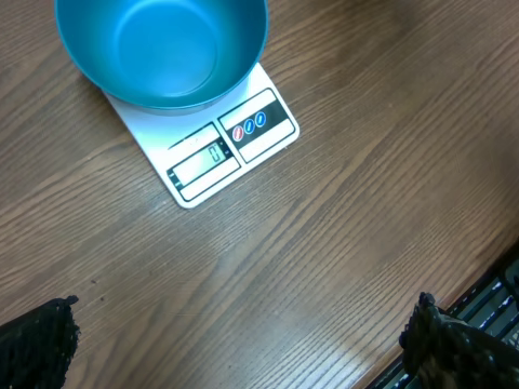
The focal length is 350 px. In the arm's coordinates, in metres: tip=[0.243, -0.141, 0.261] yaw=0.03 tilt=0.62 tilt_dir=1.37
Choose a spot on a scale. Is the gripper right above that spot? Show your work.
Scale: pixel (207, 145)
Going straight down, the gripper lands at: (201, 265)
Offset right in the picture ≈ 0.001 m
Offset up in the picture ≈ 0.121 m
Picture right, in the arm's axes = (cos(yaw), sin(yaw)) = (cos(0.03), sin(0.03)) = (1.000, 0.030)
Picture up, in the arm's axes = (-sin(yaw), cos(yaw)) = (-0.030, 1.000)
Move = offset right · picture right + offset up · picture up = 0.001 · (1.000, 0.030) + 0.121 · (-0.030, 1.000) = (-0.003, 0.121) m
Goal = tip + move = (0.243, -0.141) + (-0.003, 0.121) = (0.240, -0.020) m
Length of the move = √((-0.003)² + 0.121²) = 0.121 m
Lined up (within 0.02 m)? 0.121 ≥ 0.02, so no
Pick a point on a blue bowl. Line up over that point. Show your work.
Blue bowl: pixel (165, 52)
Going straight down, the gripper lands at: (201, 265)
Offset right in the picture ≈ -0.044 m
Offset up in the picture ≈ 0.207 m
Picture right, in the arm's axes = (cos(yaw), sin(yaw)) = (cos(0.03), sin(0.03)) = (1.000, 0.030)
Picture up, in the arm's axes = (-sin(yaw), cos(yaw)) = (-0.030, 1.000)
Move = offset right · picture right + offset up · picture up = -0.044 · (1.000, 0.030) + 0.207 · (-0.030, 1.000) = (-0.050, 0.206) m
Goal = tip + move = (0.243, -0.141) + (-0.050, 0.206) = (0.193, 0.065) m
Length of the move = √((-0.050)² + 0.206²) = 0.212 m
Already lined up (within 0.02 m)? 0.212 ≥ 0.02, so no
